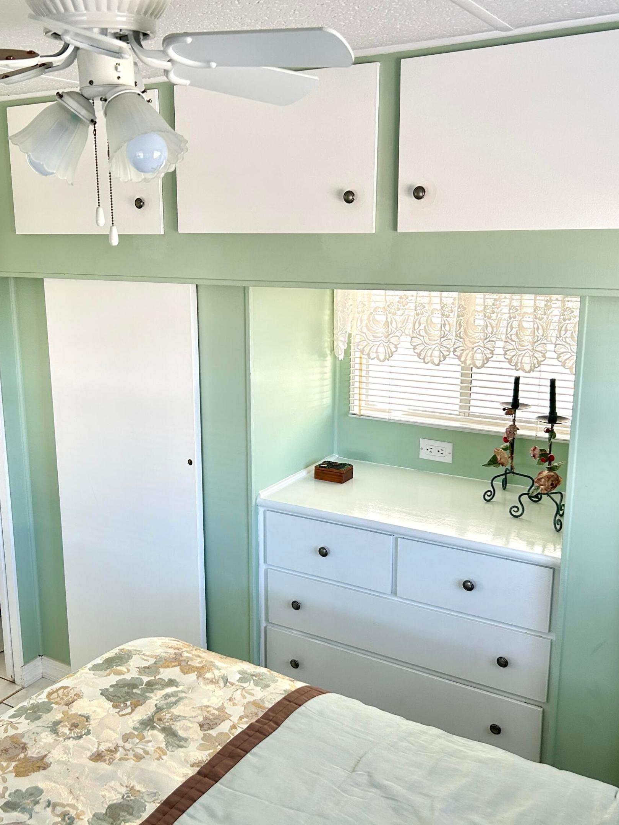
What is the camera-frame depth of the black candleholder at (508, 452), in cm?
247.3
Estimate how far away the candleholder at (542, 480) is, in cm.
228.3
